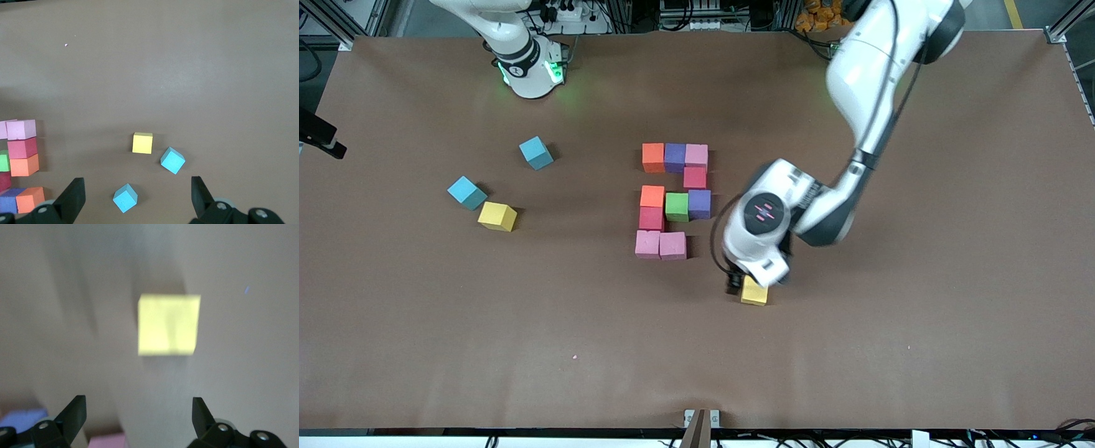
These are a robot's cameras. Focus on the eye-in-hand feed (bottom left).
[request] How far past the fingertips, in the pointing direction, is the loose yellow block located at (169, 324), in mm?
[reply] I'd say 33 millimeters.
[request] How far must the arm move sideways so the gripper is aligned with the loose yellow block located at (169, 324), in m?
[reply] It's 0.03 meters right.
